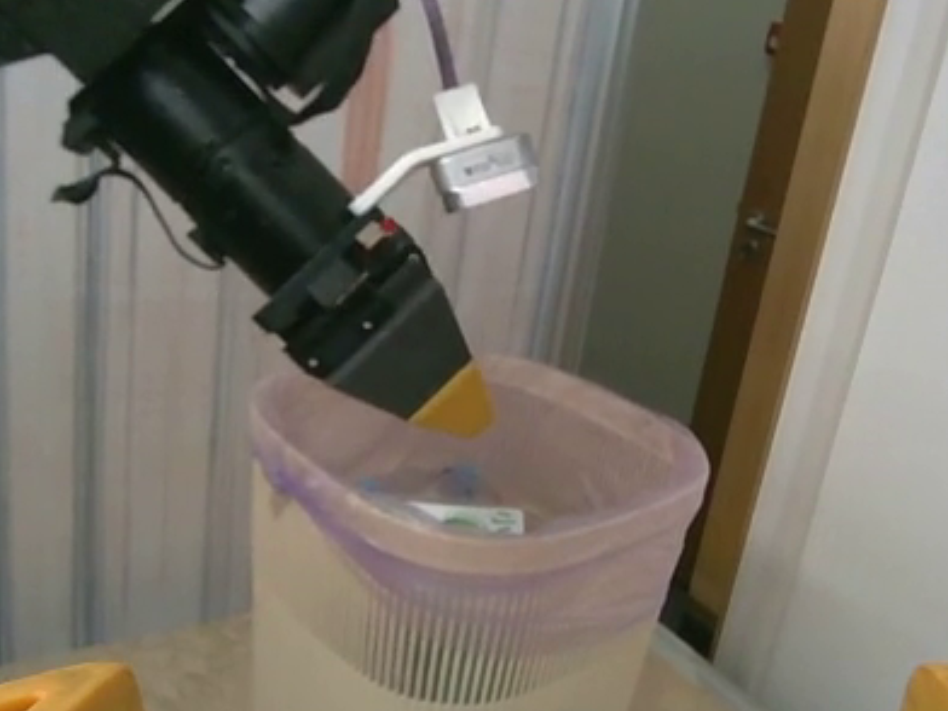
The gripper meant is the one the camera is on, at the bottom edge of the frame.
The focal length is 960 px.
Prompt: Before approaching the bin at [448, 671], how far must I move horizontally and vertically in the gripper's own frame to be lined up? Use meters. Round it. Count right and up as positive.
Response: [-0.04, -0.29]

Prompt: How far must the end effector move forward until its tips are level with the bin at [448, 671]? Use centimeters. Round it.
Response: 29

